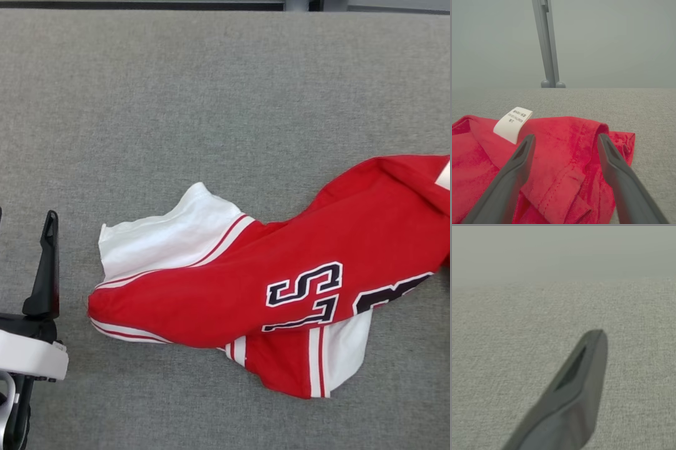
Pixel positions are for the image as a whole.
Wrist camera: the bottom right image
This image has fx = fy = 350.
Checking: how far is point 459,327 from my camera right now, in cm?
Around 34.7cm
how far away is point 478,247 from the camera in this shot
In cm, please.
Around 75.1cm
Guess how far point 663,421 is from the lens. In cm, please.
Around 20.4cm
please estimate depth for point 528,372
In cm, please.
Around 27.0cm
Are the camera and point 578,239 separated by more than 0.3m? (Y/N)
Y
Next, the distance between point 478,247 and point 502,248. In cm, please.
Around 4.6cm
